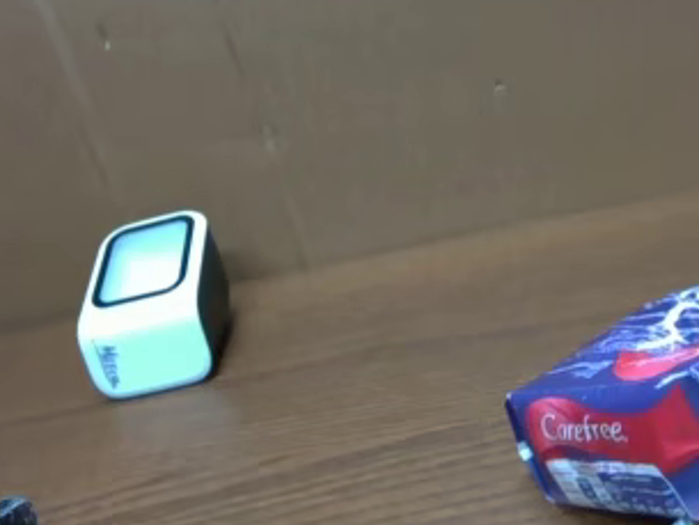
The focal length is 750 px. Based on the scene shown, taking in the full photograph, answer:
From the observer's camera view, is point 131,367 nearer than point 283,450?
No

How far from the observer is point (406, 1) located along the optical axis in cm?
56.0

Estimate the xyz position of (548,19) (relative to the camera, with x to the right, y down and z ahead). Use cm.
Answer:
(15.0, -18.2, 54.8)

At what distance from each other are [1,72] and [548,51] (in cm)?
44.8

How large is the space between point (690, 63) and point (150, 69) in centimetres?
42.5

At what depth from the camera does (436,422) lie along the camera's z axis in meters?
0.416

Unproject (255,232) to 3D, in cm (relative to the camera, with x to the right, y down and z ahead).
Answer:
(-8.1, -2.6, 66.3)

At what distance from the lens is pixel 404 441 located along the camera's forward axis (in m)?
0.409

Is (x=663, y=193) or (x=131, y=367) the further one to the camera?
(x=663, y=193)

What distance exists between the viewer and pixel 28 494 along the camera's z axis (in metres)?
0.473

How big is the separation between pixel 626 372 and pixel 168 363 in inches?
13.63

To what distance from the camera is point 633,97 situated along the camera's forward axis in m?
0.562

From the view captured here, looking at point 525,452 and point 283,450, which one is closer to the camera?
point 525,452

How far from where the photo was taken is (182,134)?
0.635m

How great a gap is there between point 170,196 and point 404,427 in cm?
34.0

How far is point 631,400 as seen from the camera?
0.827 ft

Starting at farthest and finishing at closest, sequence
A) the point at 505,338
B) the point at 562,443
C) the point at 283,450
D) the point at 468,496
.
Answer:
the point at 505,338 → the point at 283,450 → the point at 468,496 → the point at 562,443

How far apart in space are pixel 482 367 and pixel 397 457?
87mm

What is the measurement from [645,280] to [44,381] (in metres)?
0.466

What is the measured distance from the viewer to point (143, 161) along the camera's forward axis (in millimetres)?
652

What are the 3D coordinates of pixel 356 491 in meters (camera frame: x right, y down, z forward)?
(0.004, 0.118, 0.384)

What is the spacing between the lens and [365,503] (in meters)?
0.375

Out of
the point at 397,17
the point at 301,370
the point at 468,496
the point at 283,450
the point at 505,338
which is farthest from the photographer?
the point at 397,17
